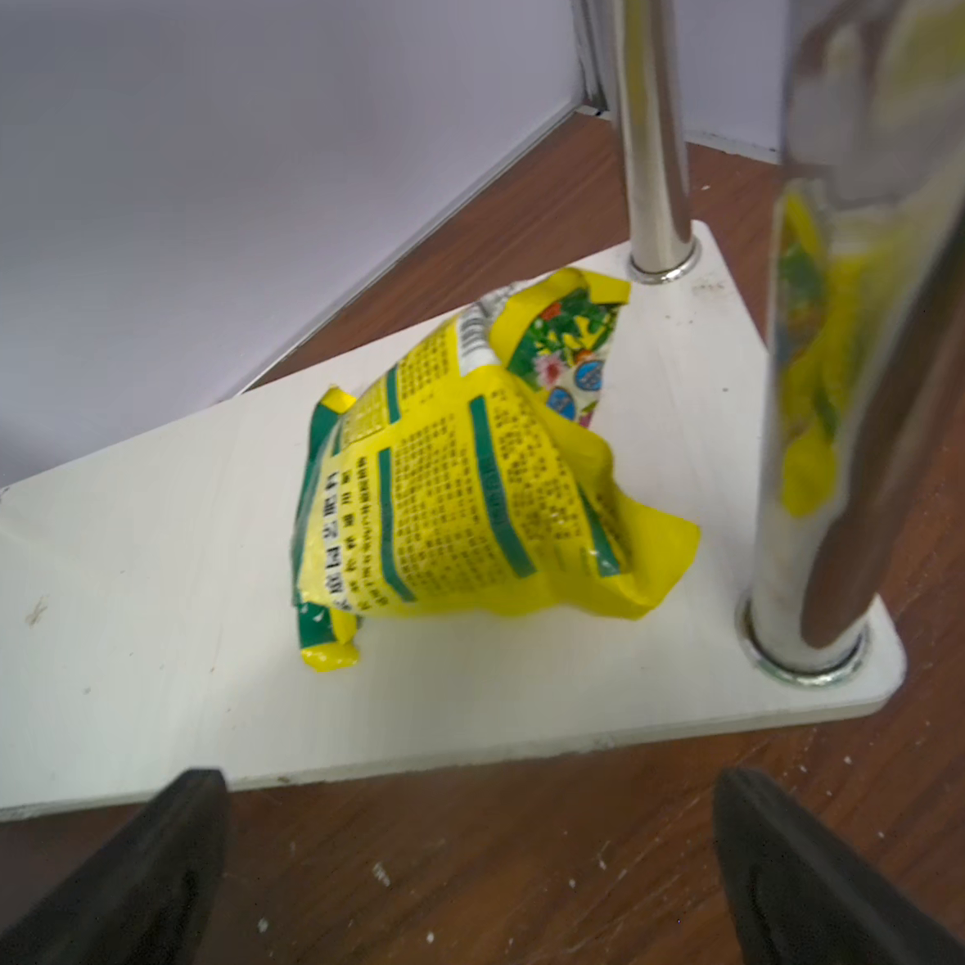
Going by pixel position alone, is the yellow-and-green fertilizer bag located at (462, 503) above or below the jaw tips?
Above.
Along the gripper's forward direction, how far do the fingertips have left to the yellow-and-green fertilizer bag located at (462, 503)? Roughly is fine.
Roughly 7 centimetres.
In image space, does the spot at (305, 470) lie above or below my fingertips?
Above.
